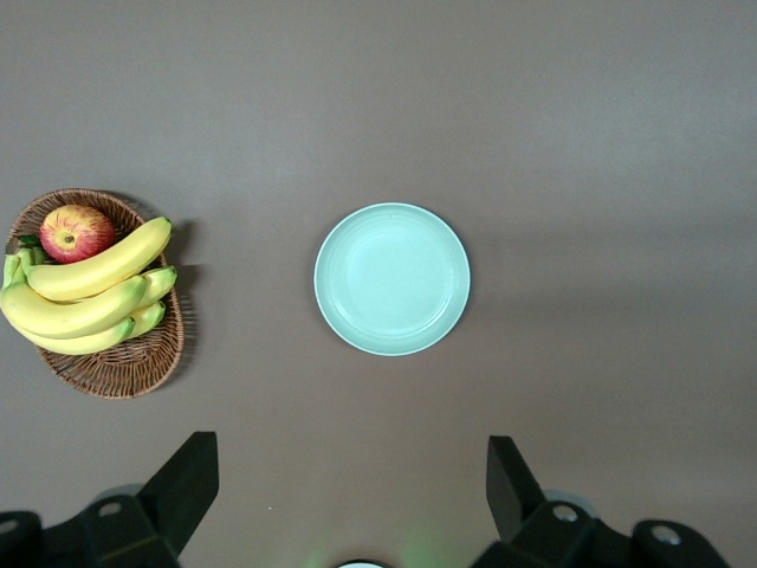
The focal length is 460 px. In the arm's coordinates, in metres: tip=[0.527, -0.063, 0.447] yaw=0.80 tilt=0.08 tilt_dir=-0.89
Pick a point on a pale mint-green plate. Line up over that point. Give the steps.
Pale mint-green plate: pixel (393, 271)
Where the gripper would land: (377, 279)
Gap right in the picture ≈ 0.021 m
Gap up in the picture ≈ 0.011 m
Picture right, in the arm's axes = (cos(yaw), sin(yaw)) = (cos(0.80), sin(0.80)) = (0.697, 0.717)
Picture up, in the arm's axes = (-sin(yaw), cos(yaw)) = (-0.717, 0.697)
Move = gap right * picture right + gap up * picture up = 0.021 * (0.697, 0.717) + 0.011 * (-0.717, 0.697) = (0.007, 0.023) m
Goal = tip + move = (0.527, -0.063) + (0.007, 0.023) = (0.534, -0.040) m
Length of the move = sqrt(0.007^2 + 0.023^2) = 0.024 m
Lined up before the move (within 0.02 m)? 0.024 >= 0.02, so no
